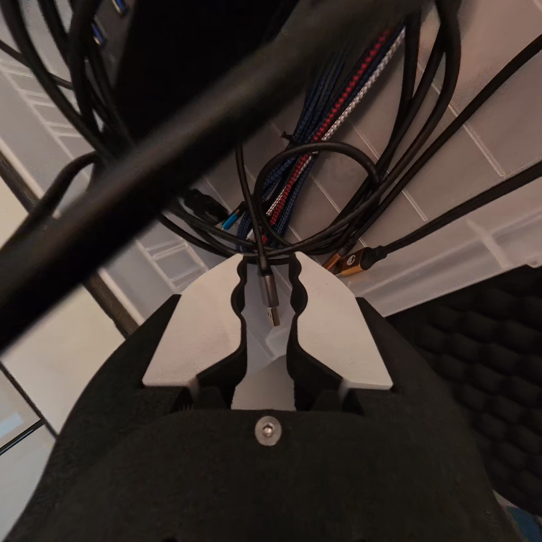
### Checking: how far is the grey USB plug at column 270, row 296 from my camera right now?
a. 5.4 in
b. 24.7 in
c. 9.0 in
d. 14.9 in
a

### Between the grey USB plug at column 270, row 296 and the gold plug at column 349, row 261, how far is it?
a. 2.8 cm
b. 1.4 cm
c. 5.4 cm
c

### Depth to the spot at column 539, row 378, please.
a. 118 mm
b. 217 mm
a

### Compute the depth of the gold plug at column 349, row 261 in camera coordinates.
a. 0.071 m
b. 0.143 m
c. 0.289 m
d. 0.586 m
b

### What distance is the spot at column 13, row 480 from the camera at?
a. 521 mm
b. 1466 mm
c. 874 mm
b

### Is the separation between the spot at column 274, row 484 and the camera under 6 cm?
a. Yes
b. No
a

